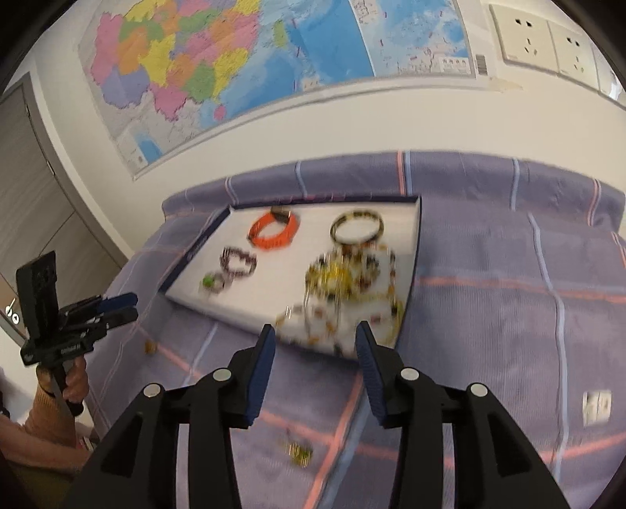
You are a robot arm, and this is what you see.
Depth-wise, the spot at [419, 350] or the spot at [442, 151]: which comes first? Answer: the spot at [419, 350]
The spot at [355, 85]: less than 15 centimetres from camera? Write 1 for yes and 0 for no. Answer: 0
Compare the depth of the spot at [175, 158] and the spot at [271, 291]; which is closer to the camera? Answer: the spot at [271, 291]
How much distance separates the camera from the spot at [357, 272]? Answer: about 22.2 centimetres
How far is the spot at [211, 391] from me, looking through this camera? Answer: about 6.6 centimetres
